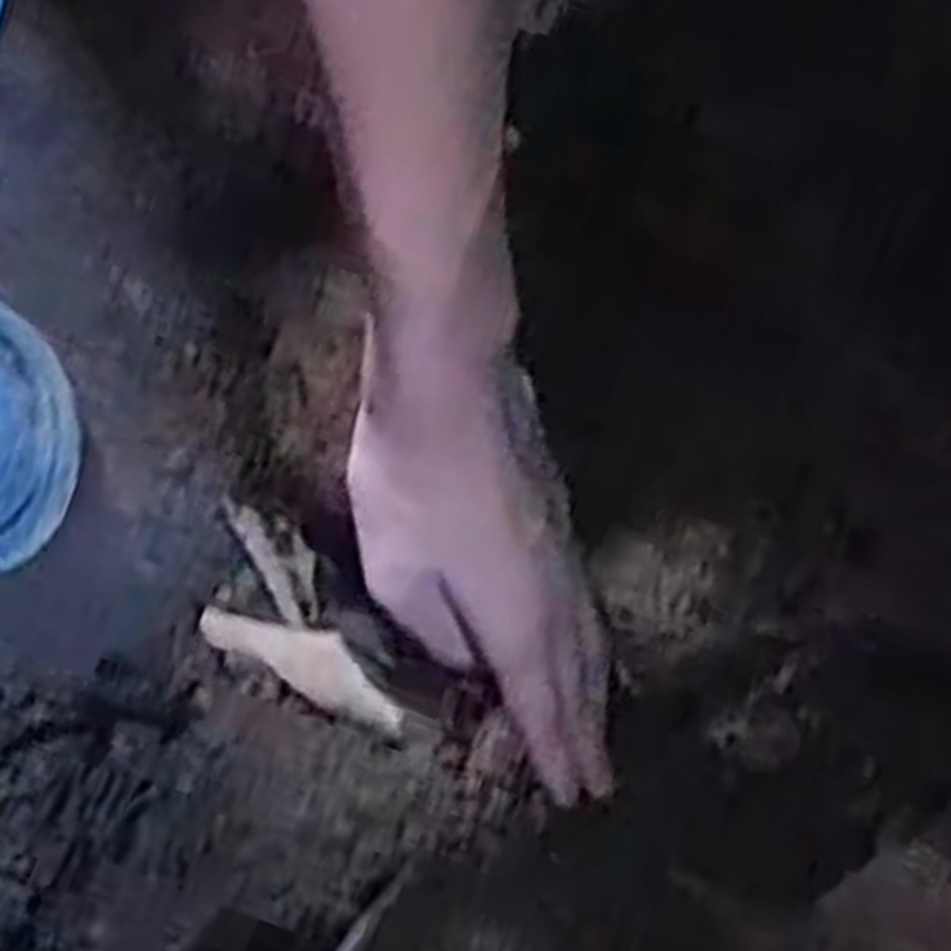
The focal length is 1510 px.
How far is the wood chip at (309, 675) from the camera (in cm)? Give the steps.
Edge pixels: (201, 613), (403, 729)
Real span ≈ 8.9 cm
Span in pixels = √((403 - 201)² + (729 - 613)²) = 233 px
Depth = focal length · real span / span in pixels = 1510 · 8.9 / 233 = 57.7 cm
